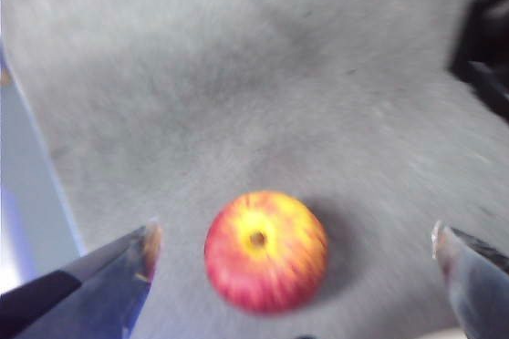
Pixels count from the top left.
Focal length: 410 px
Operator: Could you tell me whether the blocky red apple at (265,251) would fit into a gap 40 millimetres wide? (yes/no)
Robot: No
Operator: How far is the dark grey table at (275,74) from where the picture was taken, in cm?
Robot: 35.4 centimetres
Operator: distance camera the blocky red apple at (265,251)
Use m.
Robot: 0.223 metres
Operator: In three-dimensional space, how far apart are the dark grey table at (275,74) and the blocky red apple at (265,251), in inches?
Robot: 7.1 inches
